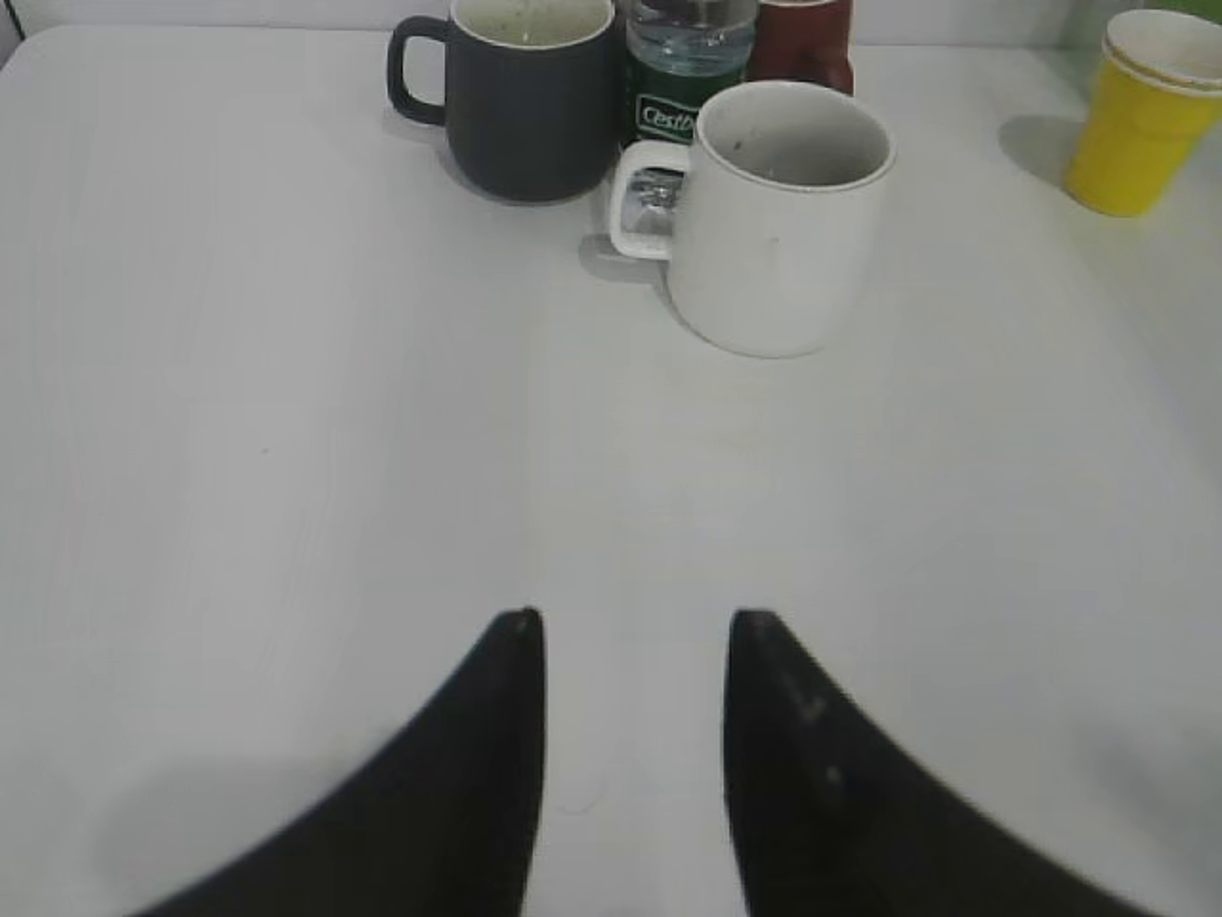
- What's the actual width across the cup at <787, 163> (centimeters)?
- 11.1 centimeters
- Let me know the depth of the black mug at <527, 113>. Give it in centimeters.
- 44.4 centimeters
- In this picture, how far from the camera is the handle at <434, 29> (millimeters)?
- 465 millimeters
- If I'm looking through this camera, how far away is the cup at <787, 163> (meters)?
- 0.429 meters
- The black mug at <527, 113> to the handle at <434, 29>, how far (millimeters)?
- 71 millimeters
